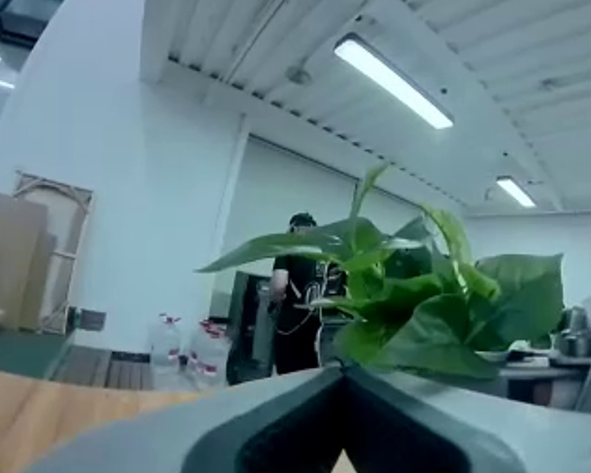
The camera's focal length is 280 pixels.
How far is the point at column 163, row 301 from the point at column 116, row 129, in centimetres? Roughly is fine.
~166 centimetres.
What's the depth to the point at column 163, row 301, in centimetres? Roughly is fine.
~264 centimetres.
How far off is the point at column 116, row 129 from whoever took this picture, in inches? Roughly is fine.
~95 inches.
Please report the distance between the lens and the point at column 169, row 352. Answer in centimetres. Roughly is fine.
~248 centimetres.
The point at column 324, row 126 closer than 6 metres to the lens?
Yes.
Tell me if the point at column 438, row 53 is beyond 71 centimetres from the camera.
Yes.
